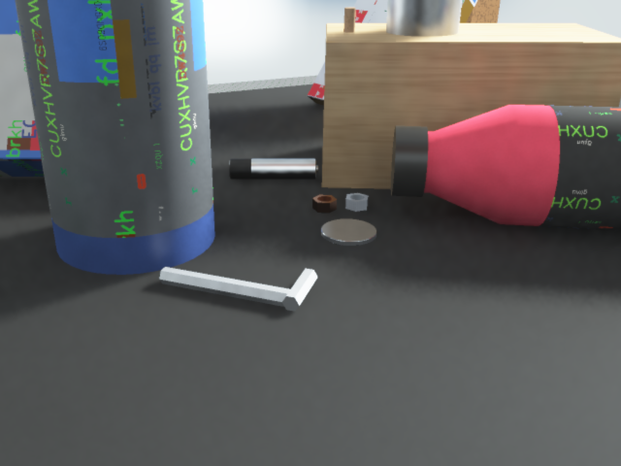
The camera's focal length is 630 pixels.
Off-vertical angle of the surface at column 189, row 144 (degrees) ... 0°
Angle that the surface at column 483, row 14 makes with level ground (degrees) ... 90°
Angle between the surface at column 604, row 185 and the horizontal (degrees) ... 87°
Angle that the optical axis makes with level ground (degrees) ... 25°
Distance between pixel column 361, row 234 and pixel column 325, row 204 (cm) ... 3cm
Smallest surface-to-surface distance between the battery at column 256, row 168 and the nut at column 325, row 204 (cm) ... 3cm
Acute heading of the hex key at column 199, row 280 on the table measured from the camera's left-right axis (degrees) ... 17°
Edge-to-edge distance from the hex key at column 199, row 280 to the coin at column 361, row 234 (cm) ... 3cm
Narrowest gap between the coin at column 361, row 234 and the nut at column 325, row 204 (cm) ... 1cm
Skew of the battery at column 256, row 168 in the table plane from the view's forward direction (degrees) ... 88°
